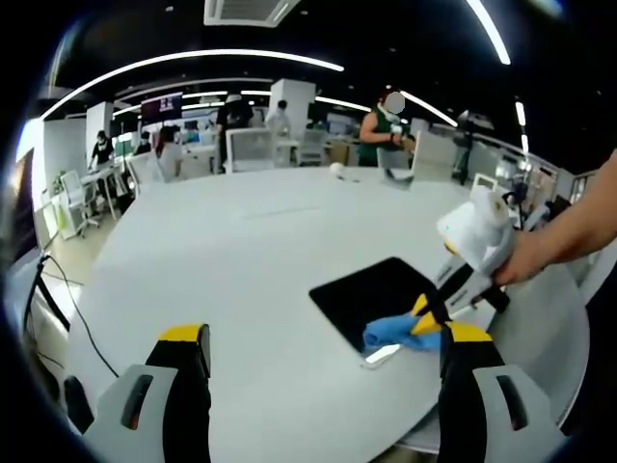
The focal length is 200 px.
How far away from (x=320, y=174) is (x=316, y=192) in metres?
0.349

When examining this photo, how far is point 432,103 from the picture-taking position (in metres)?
4.192

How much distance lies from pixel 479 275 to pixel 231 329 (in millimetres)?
319

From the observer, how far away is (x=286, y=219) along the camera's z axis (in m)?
0.559

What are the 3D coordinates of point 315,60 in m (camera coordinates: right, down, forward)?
(-0.072, -3.598, 3.039)

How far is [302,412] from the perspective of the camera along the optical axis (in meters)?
0.159

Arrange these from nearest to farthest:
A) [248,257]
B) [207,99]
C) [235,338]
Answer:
[235,338] → [248,257] → [207,99]

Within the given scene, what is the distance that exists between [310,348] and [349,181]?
2.950 ft

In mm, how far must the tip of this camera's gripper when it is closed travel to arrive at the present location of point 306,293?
204

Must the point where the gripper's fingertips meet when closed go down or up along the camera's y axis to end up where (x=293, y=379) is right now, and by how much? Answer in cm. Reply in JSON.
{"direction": "down", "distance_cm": 11.6}

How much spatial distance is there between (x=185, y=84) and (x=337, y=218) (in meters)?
5.827

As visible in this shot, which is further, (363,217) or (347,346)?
(363,217)

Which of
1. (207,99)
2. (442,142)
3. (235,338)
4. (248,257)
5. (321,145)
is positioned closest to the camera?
(235,338)

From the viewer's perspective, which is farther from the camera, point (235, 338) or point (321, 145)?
point (321, 145)

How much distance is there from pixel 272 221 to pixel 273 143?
139.7cm

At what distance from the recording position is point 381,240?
19.76 inches

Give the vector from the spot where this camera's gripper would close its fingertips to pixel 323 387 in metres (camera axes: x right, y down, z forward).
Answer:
(0.007, 0.123, 0.065)

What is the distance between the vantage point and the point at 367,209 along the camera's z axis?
68.5 centimetres

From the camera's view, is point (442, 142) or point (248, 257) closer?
point (248, 257)

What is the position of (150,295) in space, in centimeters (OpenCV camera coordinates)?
(-29.6, 10.4, 25.9)

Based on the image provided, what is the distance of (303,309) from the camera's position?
29.4cm

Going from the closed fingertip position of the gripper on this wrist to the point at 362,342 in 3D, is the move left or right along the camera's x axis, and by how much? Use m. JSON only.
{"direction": "right", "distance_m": 0.061}

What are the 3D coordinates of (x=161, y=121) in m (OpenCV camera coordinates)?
(-2.087, -1.525, 1.773)

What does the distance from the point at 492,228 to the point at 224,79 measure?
19.038 feet

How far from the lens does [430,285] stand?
1.152ft

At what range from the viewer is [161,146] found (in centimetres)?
136.0

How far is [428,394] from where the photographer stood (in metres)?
0.171
